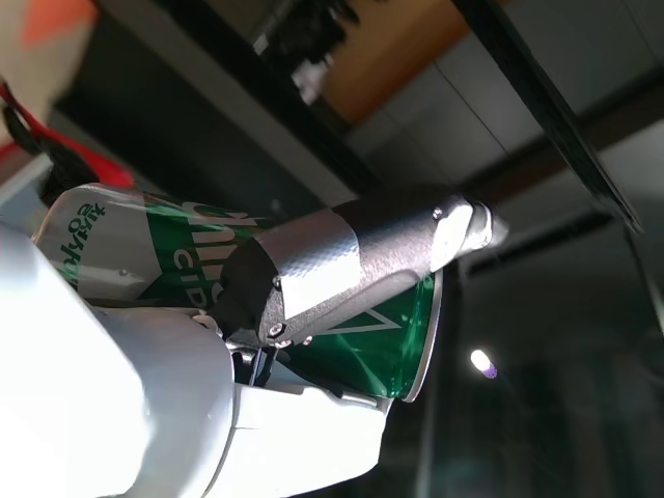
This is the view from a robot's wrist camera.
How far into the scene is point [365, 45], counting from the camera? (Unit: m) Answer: 2.77 meters.
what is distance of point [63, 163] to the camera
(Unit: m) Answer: 1.64 meters.
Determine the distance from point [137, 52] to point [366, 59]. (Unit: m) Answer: 1.49 meters.
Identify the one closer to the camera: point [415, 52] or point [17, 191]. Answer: Point [17, 191].
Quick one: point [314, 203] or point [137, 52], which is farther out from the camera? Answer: Point [314, 203].
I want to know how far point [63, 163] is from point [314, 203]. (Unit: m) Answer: 1.66 meters.
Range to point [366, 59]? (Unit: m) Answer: 2.88 meters.
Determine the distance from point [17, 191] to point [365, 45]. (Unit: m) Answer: 2.22 meters.
